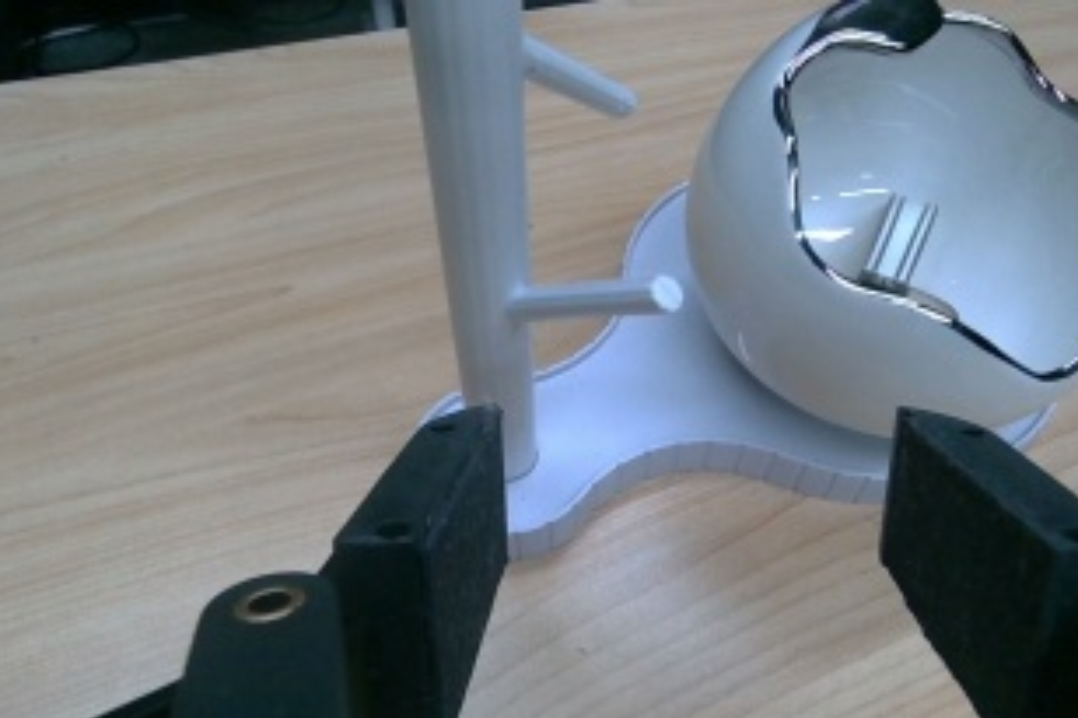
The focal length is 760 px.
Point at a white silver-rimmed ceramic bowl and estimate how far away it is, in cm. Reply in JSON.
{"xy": [915, 187], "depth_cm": 26.7}
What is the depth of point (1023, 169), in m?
0.251
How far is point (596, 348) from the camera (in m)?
0.263
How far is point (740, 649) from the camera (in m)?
0.218
